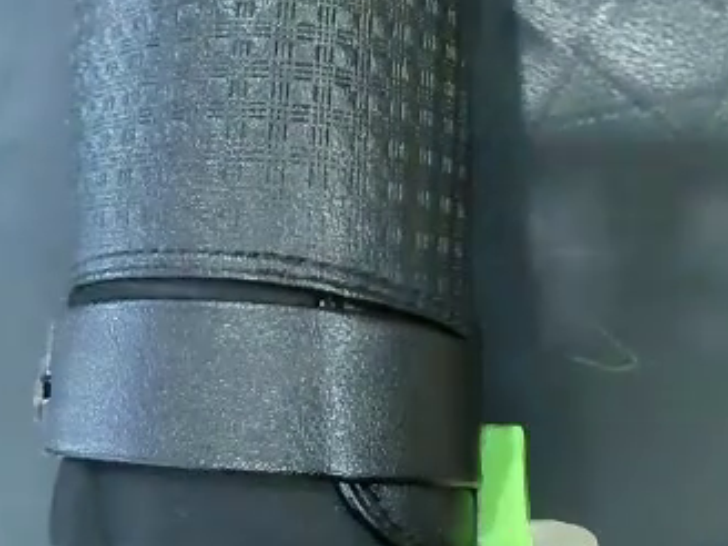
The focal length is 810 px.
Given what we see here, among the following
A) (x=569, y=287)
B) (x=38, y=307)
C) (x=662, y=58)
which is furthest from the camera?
(x=38, y=307)

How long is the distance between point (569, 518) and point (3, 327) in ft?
0.665

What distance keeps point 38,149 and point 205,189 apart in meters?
0.176

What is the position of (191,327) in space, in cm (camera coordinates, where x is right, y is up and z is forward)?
(-2.0, -0.6, 9.4)

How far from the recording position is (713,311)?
0.197m

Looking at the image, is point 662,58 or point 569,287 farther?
point 569,287

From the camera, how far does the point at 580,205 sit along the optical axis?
201 mm

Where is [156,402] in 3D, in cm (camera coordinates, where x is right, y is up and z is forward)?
(-2.5, -1.5, 9.2)

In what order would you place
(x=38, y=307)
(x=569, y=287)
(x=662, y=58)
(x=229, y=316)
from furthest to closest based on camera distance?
(x=38, y=307) > (x=569, y=287) > (x=662, y=58) > (x=229, y=316)

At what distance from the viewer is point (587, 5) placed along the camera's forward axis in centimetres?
18.8

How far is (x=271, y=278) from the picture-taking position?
0.317 ft

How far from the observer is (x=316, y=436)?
94mm

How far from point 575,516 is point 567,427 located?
0.093 feet

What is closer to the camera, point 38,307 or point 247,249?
point 247,249

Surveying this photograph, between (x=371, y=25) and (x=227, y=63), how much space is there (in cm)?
2.1

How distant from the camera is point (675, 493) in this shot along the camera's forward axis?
0.210m

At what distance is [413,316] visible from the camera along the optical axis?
4.11 inches

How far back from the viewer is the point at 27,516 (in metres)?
0.291

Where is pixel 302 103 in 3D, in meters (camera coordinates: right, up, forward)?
(-0.008, 0.022, 0.101)

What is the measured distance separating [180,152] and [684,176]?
139mm

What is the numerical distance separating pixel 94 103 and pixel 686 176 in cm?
14.6

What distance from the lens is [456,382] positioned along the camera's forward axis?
0.361 feet

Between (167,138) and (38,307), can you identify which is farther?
(38,307)
